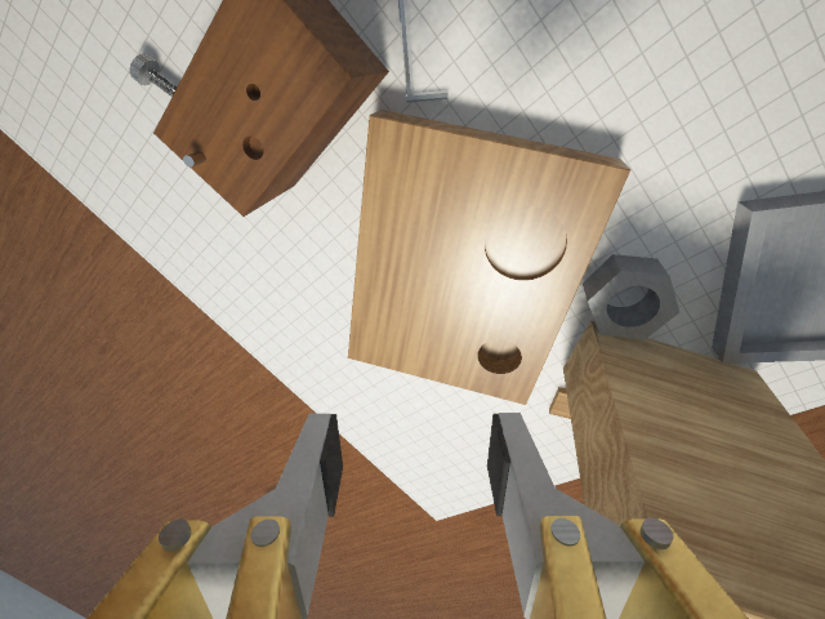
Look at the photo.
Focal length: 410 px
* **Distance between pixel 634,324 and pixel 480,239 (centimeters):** 9.5
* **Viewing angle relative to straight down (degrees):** 34
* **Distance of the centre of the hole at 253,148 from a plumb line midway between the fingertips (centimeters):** 10.1
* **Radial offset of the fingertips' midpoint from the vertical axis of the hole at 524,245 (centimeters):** 2.9
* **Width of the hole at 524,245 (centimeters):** 4.0
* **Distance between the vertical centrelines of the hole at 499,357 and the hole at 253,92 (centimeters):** 17.7
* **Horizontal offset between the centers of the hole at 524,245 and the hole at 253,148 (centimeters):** 12.7
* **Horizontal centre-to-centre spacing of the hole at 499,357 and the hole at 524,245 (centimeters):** 7.1
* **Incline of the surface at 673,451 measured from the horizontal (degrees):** 90
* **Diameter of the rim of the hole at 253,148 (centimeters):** 0.9
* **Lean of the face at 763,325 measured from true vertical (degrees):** 90
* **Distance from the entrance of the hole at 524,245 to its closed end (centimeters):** 0.4
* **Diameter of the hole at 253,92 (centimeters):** 0.6
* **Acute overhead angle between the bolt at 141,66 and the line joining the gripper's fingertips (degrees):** 36
